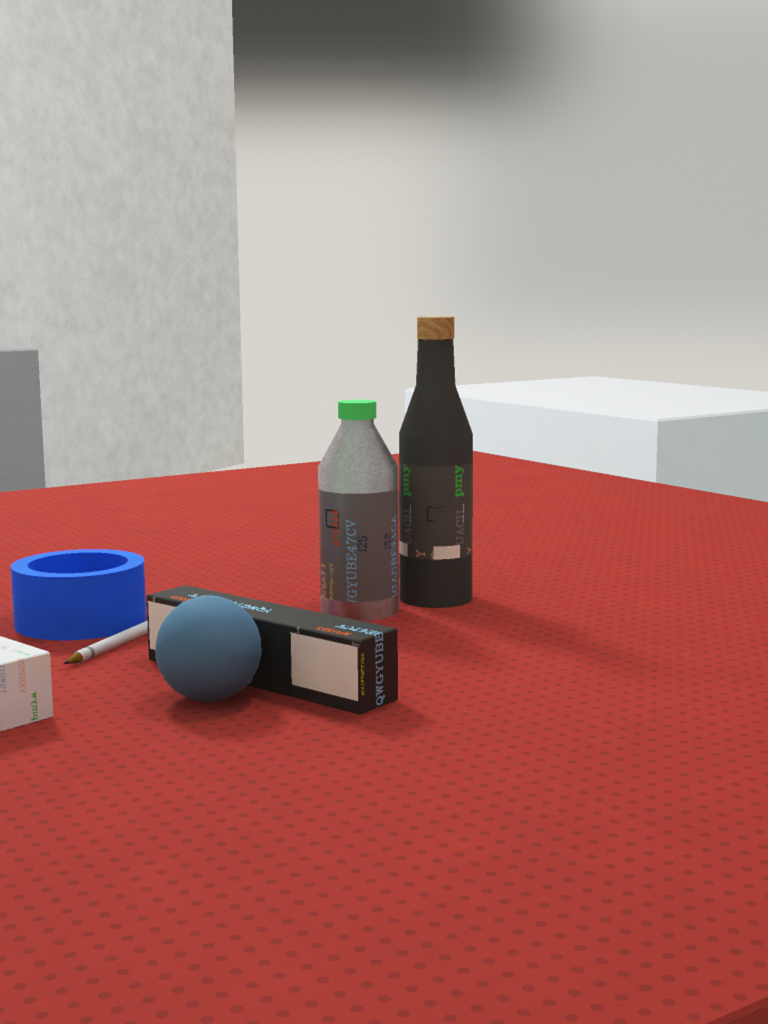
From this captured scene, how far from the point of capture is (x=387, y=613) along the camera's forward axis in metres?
1.058

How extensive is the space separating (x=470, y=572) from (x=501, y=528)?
0.322 meters

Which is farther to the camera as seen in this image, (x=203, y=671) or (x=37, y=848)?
(x=203, y=671)

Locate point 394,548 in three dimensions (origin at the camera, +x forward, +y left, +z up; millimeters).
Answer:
(1057, -8, -29)

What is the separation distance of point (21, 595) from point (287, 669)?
25.9 centimetres

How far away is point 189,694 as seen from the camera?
0.837 metres

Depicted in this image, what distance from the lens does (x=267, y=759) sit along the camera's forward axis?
0.754m

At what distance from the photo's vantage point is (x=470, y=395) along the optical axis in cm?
263.7

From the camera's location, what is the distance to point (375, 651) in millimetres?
832

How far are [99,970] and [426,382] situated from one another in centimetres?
62.9

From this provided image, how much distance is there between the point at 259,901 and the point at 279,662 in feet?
0.952

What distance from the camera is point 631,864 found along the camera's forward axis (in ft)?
2.025

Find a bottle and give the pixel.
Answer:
(358, 519)

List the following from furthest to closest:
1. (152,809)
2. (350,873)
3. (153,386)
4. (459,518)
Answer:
(153,386), (459,518), (152,809), (350,873)

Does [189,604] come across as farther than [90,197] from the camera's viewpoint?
No

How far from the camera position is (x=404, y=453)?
1.079m

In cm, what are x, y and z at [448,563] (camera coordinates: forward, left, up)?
(108.2, -5.2, -4.1)

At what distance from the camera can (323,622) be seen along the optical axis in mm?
861
